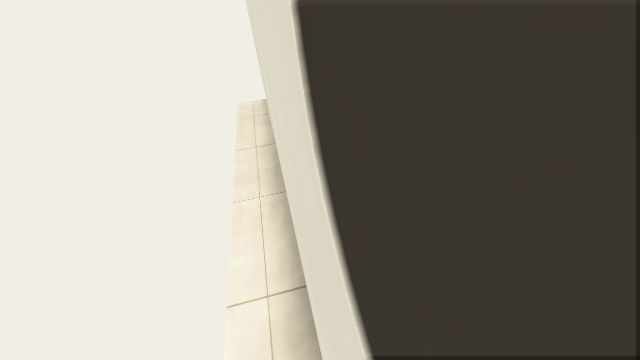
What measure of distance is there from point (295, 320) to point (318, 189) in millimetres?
656

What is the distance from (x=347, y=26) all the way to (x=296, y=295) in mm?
625

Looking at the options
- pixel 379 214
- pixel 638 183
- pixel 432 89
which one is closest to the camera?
pixel 638 183

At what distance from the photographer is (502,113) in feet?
0.20

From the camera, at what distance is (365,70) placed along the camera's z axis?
132 mm

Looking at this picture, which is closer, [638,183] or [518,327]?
[638,183]

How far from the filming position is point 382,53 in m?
0.11

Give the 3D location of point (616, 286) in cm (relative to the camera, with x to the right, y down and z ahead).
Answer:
(5.2, 1.9, 4.5)

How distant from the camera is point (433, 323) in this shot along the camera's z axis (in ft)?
0.38

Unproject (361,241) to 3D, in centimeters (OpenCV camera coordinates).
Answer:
(3.5, 5.1, 21.4)

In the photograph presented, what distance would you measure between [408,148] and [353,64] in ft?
0.23

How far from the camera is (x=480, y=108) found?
0.07 meters

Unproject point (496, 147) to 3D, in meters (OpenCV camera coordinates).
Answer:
(0.044, -0.008, 0.064)

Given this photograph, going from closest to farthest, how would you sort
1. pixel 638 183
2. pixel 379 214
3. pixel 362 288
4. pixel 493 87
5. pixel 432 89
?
pixel 638 183 < pixel 493 87 < pixel 432 89 < pixel 379 214 < pixel 362 288

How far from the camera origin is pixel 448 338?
0.11 metres

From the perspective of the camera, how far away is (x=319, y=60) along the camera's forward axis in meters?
0.23

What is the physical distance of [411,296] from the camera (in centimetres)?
13.5

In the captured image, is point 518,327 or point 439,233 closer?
point 518,327

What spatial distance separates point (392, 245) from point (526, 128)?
0.10 m

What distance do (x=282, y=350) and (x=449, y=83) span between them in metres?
0.62

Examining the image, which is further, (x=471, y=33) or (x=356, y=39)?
(x=356, y=39)

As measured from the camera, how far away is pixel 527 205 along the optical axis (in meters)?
0.06

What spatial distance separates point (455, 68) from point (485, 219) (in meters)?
0.04
